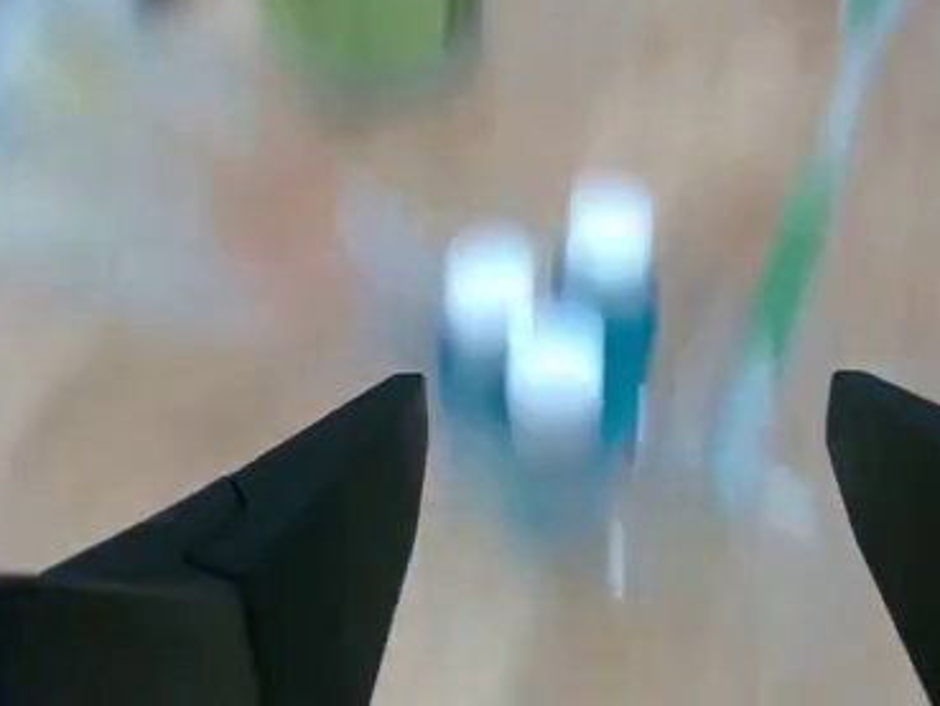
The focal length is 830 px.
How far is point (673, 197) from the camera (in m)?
0.342
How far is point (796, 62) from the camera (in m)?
0.394
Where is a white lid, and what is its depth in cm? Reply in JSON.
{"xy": [554, 360], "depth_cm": 18.6}
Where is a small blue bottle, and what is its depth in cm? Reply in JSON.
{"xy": [605, 271], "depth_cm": 20.4}
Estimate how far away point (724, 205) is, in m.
0.338
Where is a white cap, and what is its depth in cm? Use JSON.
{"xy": [475, 312], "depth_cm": 19.6}
